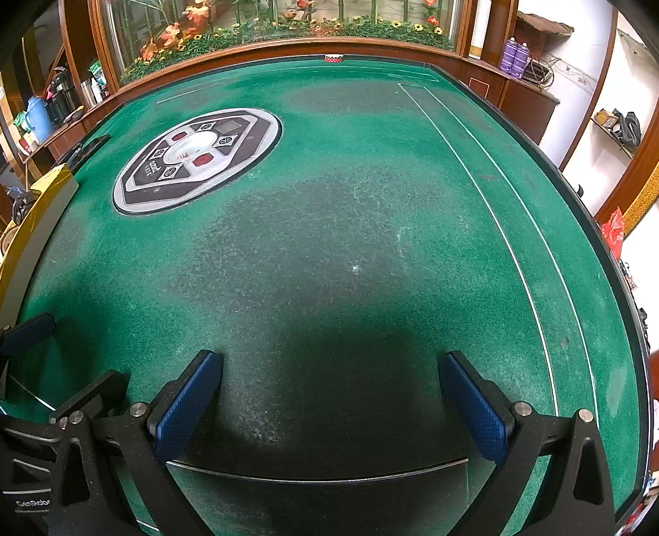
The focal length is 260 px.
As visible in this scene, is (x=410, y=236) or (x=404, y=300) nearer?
(x=404, y=300)

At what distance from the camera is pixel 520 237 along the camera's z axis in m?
0.157

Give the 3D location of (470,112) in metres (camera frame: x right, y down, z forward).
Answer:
(0.201, -0.227, 0.288)

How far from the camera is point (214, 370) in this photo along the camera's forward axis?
0.337 feet

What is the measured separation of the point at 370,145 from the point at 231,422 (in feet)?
0.725

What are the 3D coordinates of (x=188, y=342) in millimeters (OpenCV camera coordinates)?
(-71, 37, 114)

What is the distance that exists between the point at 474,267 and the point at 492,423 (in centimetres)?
10.0

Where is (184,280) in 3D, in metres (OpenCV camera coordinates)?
(-0.082, 0.007, 0.133)

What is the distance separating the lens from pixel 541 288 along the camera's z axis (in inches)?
5.25

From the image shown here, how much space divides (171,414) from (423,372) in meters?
0.105

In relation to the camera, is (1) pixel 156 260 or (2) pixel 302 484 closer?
(2) pixel 302 484

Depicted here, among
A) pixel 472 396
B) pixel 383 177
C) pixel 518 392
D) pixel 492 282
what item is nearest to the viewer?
pixel 472 396

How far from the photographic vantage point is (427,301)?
0.418 feet

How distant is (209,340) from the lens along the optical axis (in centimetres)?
11.4

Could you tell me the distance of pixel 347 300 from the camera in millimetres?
128

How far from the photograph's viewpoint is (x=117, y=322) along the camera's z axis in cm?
11.7

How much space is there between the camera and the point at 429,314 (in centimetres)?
12.4

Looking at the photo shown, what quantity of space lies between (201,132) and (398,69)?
40.7 cm

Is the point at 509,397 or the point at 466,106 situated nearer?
the point at 509,397

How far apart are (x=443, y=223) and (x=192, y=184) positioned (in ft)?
0.620

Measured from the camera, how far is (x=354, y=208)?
16.2 cm

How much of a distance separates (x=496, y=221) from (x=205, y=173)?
23.2cm

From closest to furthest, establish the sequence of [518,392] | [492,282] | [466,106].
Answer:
1. [518,392]
2. [492,282]
3. [466,106]
